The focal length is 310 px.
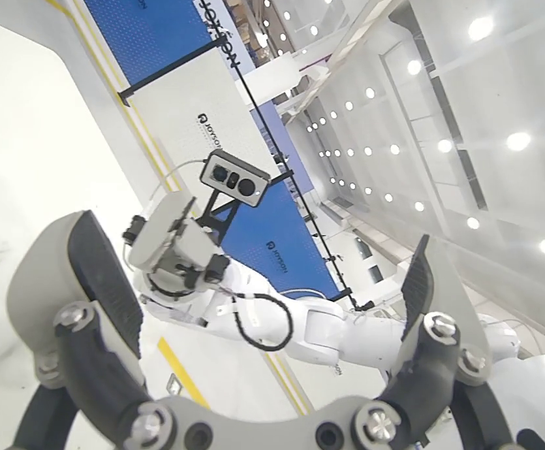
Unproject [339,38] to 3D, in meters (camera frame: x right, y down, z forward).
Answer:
(1.905, -5.288, 8.676)

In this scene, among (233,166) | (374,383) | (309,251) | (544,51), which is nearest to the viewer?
(233,166)

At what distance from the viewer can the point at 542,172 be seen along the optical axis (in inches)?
272.52

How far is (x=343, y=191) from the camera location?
977.0cm

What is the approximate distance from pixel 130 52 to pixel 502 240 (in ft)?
29.91

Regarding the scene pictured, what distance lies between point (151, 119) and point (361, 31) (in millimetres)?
7629

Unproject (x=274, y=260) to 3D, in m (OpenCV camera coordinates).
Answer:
(0.023, 0.397, 3.542)

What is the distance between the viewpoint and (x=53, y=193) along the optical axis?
0.45 meters

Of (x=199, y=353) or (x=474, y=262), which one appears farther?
(x=474, y=262)

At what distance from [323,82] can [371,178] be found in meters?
3.37

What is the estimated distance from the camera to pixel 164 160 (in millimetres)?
3329

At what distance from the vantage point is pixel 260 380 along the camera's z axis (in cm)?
331.7

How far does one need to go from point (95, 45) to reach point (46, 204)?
3.39 metres

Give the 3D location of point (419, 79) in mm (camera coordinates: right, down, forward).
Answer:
(3906, -3871, 8138)

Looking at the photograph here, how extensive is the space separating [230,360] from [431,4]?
377.11 inches

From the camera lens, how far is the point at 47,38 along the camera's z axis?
84.61 inches

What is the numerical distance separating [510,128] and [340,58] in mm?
4809

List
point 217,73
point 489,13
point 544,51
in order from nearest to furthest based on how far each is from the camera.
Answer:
point 217,73
point 544,51
point 489,13

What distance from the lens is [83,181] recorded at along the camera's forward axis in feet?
1.79

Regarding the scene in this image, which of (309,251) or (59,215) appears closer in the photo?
(59,215)

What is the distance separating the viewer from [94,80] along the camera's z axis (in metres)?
2.70

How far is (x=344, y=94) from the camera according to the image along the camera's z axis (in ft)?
31.27

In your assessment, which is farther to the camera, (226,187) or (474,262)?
(474,262)
